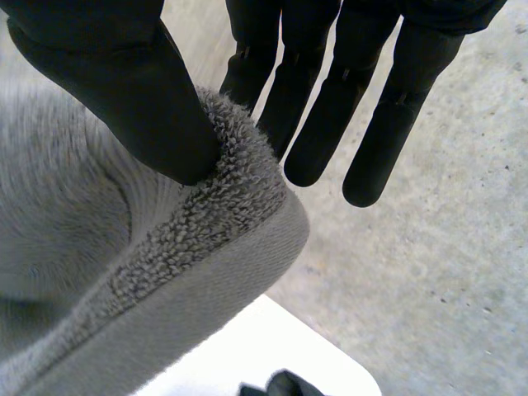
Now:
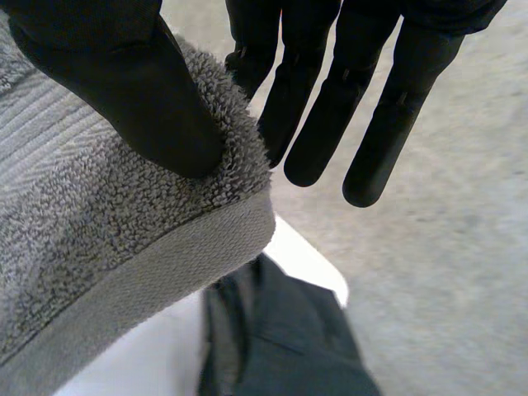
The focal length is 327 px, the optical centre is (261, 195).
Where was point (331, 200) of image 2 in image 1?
[344, 289]
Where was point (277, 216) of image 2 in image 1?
[290, 314]
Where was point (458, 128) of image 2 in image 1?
[460, 204]
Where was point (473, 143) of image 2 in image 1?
[479, 217]
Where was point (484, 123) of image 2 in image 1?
[484, 196]
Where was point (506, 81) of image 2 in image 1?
[494, 157]
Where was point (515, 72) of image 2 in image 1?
[500, 148]
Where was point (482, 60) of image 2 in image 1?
[467, 141]
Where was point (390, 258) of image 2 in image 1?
[420, 346]
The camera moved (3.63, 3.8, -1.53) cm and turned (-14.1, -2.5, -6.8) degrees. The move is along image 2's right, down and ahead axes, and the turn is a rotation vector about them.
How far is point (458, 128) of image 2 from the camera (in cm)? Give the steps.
Match in image 1: (460, 204)
Lens distortion: small
Corrected for the turn = (460, 204) rotated by (14.1, 2.5, 6.8) degrees = (486, 147)
Disparity in x = 486 - 458 = 28 px
Pixels from centre = 486 - 261 = 225 px
Depth = (focal length × move right - pixels from centre × move ahead) / disparity = (327 × 3.63 - 225 × (-1.53)) / 28 = (1187.01 - (-344.25)) / 28 = 1531.26 / 28 = 54.7 cm
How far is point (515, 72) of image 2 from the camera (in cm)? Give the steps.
Match in image 1: (500, 148)
Lens distortion: small
Corrected for the turn = (500, 148) rotated by (14.1, 2.5, 6.8) degrees = (547, 91)
Disparity in x = 547 - 515 = 32 px
Pixels from centre = 547 - 261 = 286 px
Depth = (focal length × move right - pixels from centre × move ahead) / disparity = (327 × 3.63 - 286 × (-1.53)) / 32 = (1187.01 - (-437.58)) / 32 = 1624.59 / 32 = 50.8 cm
